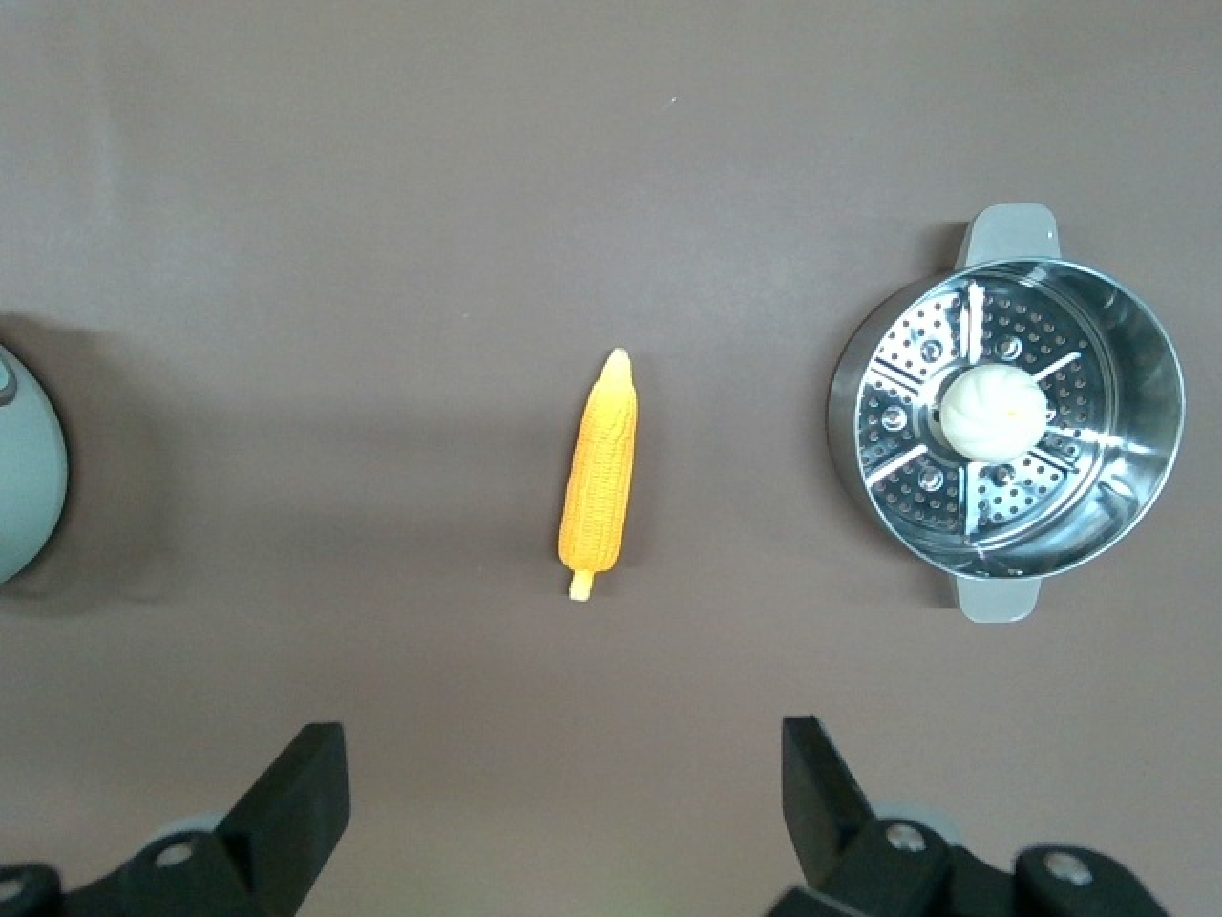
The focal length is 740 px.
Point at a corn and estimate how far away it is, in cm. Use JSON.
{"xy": [600, 478], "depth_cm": 56.7}
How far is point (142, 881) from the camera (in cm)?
9.7
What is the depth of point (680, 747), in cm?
64.9
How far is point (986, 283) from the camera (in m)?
0.575
